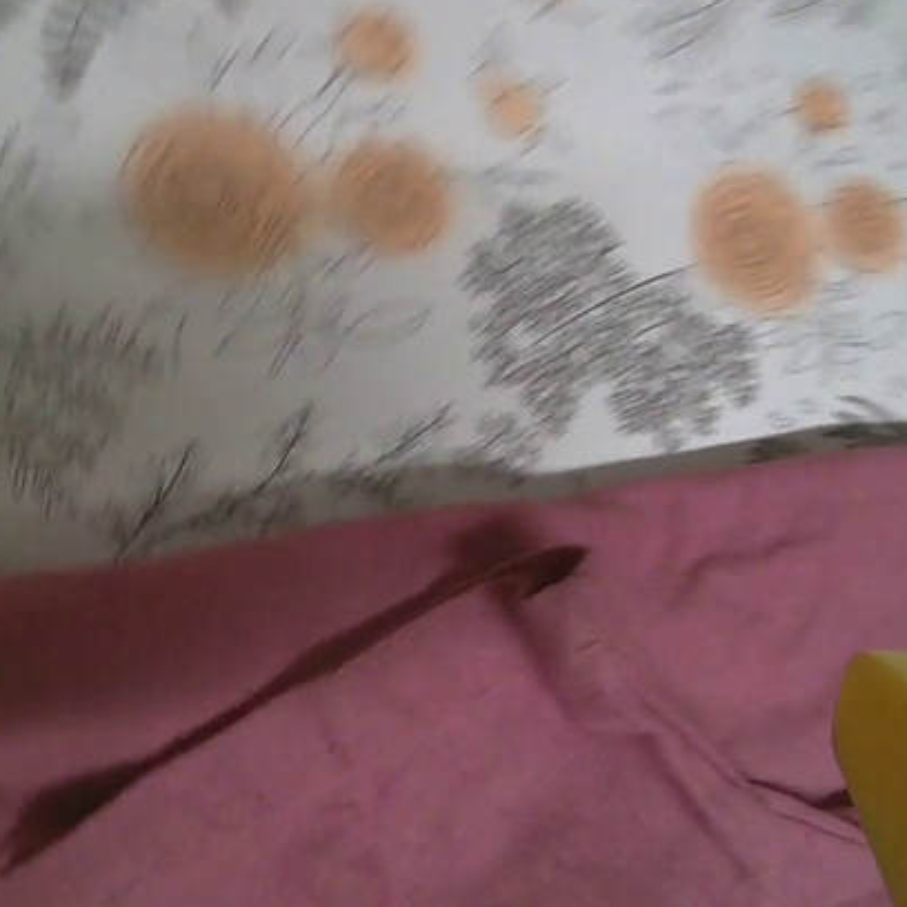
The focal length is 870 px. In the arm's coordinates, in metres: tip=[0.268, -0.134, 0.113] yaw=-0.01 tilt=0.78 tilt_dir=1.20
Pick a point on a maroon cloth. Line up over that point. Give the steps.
Maroon cloth: pixel (603, 745)
Where the gripper would land: (277, 666)
Gap right in the picture ~ 0.069 m
Gap up in the picture ~ -0.018 m
Picture right, in the arm's axes = (cos(yaw), sin(yaw)) = (cos(-0.01), sin(-0.01)) = (1.000, -0.010)
Picture up, in the arm's axes = (-sin(yaw), cos(yaw)) = (0.010, 1.000)
Move = gap right * picture right + gap up * picture up = 0.069 * (1.000, -0.010) + (-0.018) * (0.010, 1.000) = (0.069, -0.019) m
Goal = tip + move = (0.268, -0.134) + (0.069, -0.019) = (0.337, -0.153) m
Distance to move = sqrt(0.069**2 + (-0.019)**2) = 0.072 m
Lined up before moving (within 0.02 m)? 0.072 >= 0.02, so no
